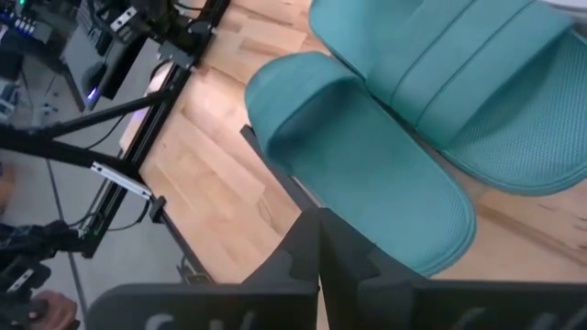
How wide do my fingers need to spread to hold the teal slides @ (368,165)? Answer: 3.4 inches
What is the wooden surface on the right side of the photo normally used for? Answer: Working or placing things on
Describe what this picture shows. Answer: A pair of teal slide sandals lies on a light wooden tabletop, with a dark gripper at the bottom edge and black robotic equipment on the left.
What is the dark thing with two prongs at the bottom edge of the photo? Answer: A gripper
